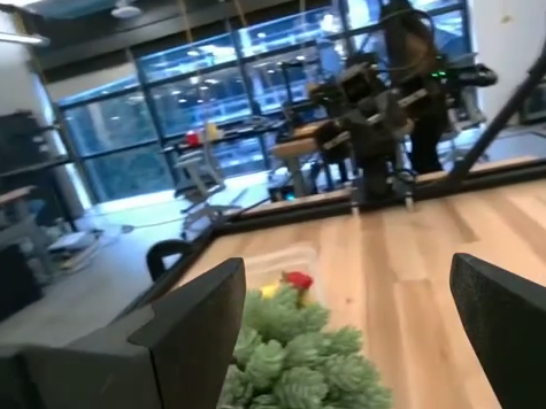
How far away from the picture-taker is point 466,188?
0.695 meters

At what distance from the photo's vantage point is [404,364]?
1.082ft

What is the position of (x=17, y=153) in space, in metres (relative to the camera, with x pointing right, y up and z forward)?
(-2.633, 0.530, 4.135)

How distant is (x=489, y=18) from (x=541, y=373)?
172.05 inches

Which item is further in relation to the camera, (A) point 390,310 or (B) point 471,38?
(B) point 471,38

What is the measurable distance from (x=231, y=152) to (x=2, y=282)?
7.546ft

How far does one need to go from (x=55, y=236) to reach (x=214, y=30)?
291.5 cm

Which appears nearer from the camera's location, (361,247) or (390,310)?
(390,310)

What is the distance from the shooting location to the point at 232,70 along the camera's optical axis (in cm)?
439.6

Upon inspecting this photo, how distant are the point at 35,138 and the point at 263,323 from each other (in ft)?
16.336

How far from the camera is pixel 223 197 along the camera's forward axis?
3.925 metres

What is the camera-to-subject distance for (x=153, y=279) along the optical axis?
74.2 cm

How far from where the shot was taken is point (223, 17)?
428.8 cm

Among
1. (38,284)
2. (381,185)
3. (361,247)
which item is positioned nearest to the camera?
(361,247)

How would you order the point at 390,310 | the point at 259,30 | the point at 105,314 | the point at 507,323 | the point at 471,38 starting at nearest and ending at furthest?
the point at 507,323
the point at 390,310
the point at 105,314
the point at 471,38
the point at 259,30

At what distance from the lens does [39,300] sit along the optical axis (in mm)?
3214

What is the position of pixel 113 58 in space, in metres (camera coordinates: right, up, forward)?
(-1.895, 1.754, 4.660)

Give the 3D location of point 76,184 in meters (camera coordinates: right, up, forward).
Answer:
(-2.423, 0.249, 4.879)

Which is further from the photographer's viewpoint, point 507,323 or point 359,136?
point 359,136

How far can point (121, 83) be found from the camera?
471.5cm

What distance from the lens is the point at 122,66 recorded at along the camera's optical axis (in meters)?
4.661

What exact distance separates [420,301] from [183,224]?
3638 millimetres

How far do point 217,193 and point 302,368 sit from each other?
3.611 metres
